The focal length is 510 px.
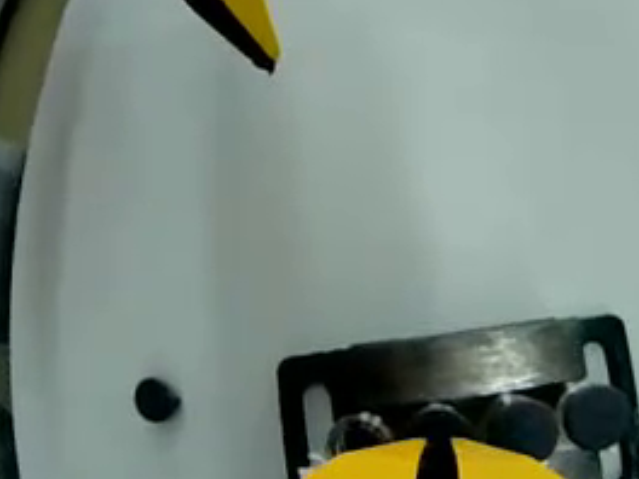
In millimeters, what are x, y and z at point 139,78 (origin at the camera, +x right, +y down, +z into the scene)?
(-105, -87, 269)

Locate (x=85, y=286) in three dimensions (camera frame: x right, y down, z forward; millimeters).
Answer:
(-117, 24, 237)

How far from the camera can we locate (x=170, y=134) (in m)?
0.25

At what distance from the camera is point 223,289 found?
0.22 meters

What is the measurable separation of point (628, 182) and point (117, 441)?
0.846 feet

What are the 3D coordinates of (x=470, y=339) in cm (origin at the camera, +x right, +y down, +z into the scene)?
(4.6, 3.1, 15.1)

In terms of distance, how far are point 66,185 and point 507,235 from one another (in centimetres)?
22.6

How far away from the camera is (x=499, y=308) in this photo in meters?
0.19

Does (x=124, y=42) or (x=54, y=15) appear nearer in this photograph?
(x=124, y=42)

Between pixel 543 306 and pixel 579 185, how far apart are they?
5.7 cm

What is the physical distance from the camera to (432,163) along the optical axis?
0.22 meters

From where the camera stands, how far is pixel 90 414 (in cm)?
21.8

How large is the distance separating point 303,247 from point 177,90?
11.5 centimetres

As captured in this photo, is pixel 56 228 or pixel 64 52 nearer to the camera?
pixel 56 228

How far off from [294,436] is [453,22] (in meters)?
0.21

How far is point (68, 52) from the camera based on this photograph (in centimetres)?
29.2

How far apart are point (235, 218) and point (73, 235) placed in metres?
0.09

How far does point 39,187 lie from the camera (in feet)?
0.86

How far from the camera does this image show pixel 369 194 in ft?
0.72

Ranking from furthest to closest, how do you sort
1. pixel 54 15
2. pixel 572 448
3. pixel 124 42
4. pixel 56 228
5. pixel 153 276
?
1. pixel 54 15
2. pixel 124 42
3. pixel 56 228
4. pixel 153 276
5. pixel 572 448

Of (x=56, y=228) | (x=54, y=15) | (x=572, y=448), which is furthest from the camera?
(x=54, y=15)

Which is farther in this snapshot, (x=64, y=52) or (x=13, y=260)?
(x=64, y=52)

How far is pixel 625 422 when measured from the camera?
4.50 inches
